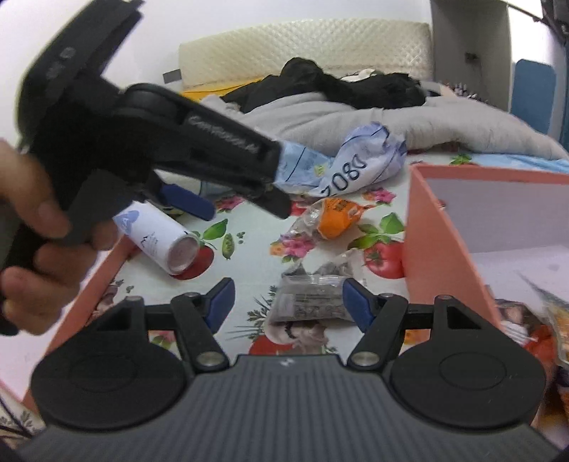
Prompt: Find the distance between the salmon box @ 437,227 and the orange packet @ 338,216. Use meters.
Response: 0.142 m.

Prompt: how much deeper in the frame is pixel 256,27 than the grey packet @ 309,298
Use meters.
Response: 1.195 m.

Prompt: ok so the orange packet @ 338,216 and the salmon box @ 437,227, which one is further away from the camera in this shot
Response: The orange packet.

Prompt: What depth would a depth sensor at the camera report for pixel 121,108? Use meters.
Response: 0.090 m.

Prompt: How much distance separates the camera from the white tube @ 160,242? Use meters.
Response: 0.286 m.

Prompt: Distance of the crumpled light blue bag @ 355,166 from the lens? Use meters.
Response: 0.402 m.

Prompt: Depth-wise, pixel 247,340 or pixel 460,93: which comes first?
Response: Pixel 247,340.

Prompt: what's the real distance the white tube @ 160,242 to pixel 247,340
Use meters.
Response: 0.155 m.

